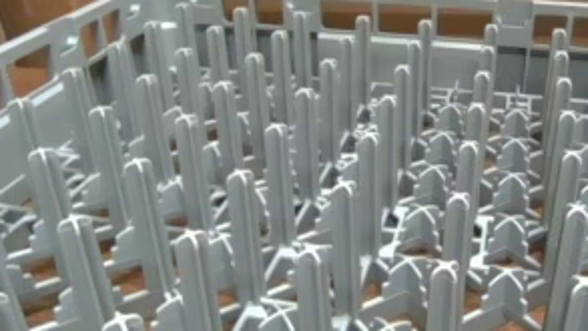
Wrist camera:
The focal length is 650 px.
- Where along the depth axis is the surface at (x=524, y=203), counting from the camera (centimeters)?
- 41.0 centimeters
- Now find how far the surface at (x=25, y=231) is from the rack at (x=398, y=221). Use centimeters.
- 22.9 centimeters
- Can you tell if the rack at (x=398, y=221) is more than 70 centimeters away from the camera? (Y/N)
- N
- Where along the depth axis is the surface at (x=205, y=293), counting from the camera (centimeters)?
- 28.9 centimeters
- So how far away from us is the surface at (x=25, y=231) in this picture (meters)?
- 0.428 meters
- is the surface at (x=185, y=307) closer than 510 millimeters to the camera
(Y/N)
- Y
